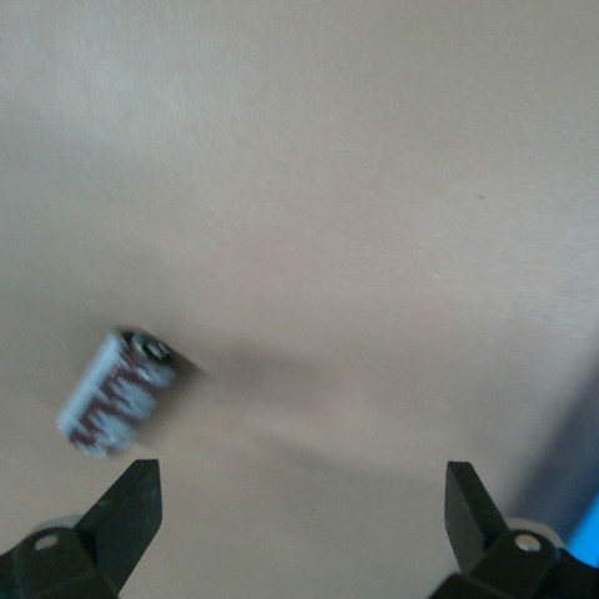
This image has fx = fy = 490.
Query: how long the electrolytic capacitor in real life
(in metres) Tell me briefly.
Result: around 0.054 m
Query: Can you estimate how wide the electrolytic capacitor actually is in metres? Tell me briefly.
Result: roughly 0.030 m
